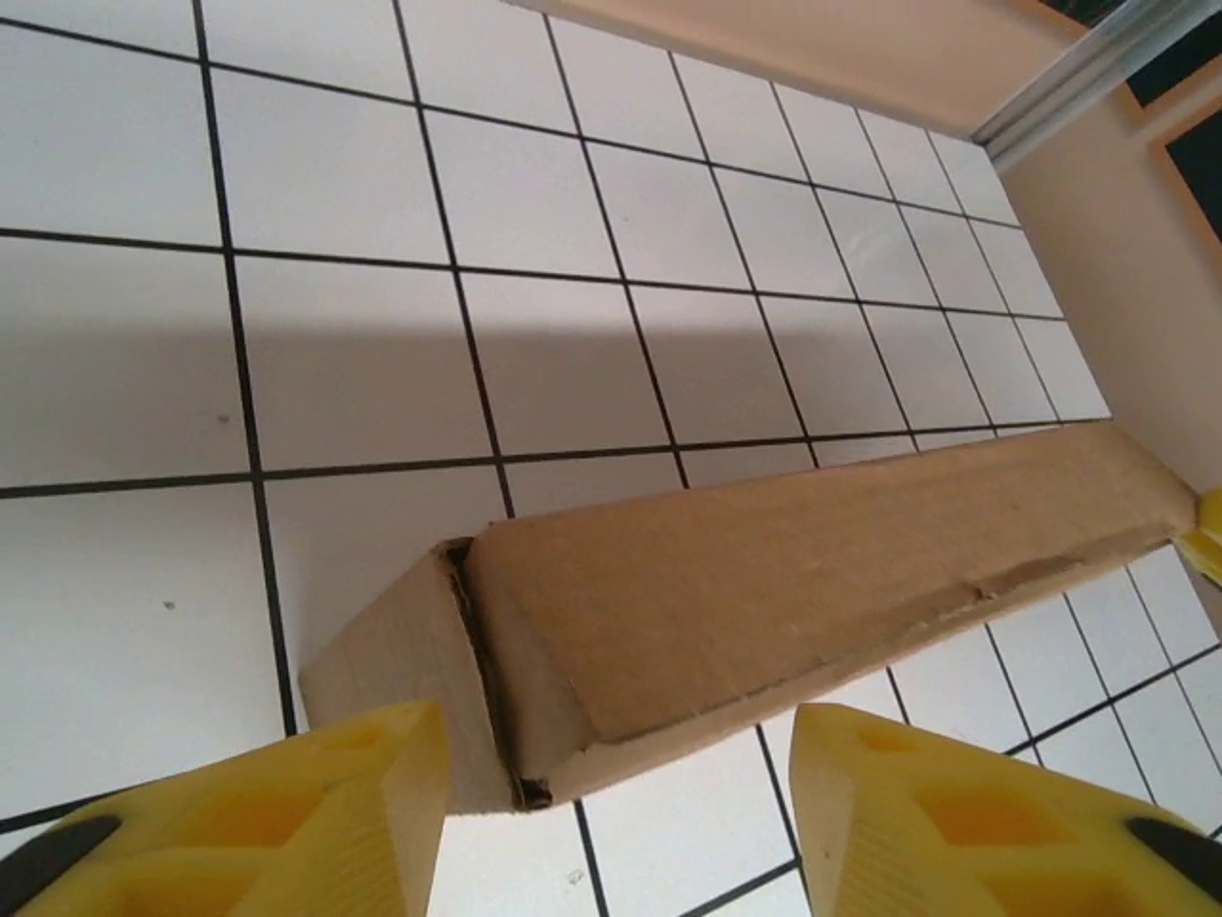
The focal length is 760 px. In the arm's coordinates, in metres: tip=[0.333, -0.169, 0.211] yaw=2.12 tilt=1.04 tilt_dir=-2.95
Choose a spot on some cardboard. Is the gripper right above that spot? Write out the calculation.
Cardboard: pixel (592, 644)
Where the gripper would land: (303, 807)
Gap right in the picture ≈ 0.015 m
Gap up in the picture ≈ 0.021 m
Picture right, in the arm's axes = (cos(yaw), sin(yaw)) = (cos(2.12), sin(2.12)) = (-0.522, 0.853)
Picture up, in the arm's axes = (-sin(yaw), cos(yaw)) = (-0.853, -0.522)
Move = gap right × picture right + gap up × picture up = 0.015 × (-0.522, 0.853) + 0.021 × (-0.853, -0.522) = (-0.026, 0.002) m
New position = tip + move = (0.333, -0.169) + (-0.026, 0.002) = (0.307, -0.167) m
Length of the move = √((-0.026)² + 0.002²) = 0.026 m
Lined up (within 0.02 m)? 0.026 ≥ 0.02, so no
